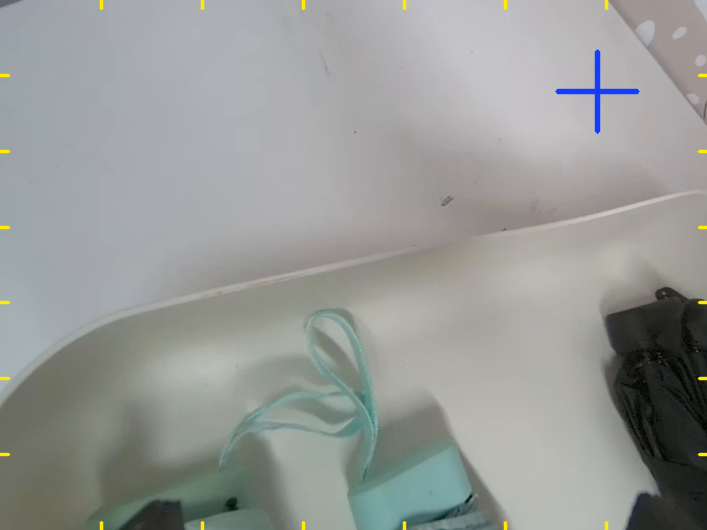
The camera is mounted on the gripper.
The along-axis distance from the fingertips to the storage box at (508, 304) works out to 7 inches.
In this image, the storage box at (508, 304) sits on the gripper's right.
